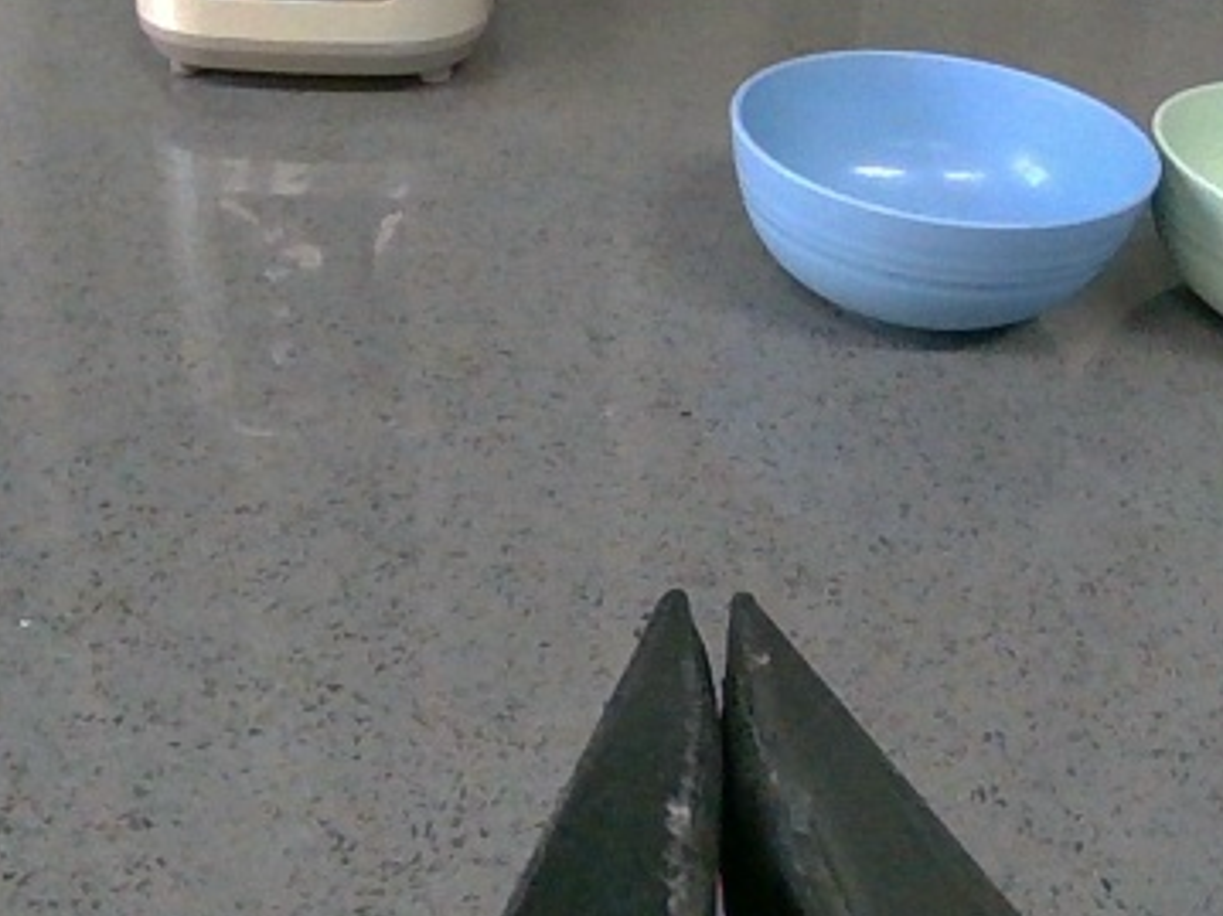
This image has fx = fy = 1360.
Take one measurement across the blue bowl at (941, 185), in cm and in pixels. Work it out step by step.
Real size ≈ 11.9 cm
Edges: (735, 179), (1150, 207)
Apparent size = √((1150 − 735)² + (207 − 179)²) = 416 px
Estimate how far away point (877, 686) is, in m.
0.302
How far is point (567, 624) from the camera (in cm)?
31.3
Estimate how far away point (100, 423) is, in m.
0.371
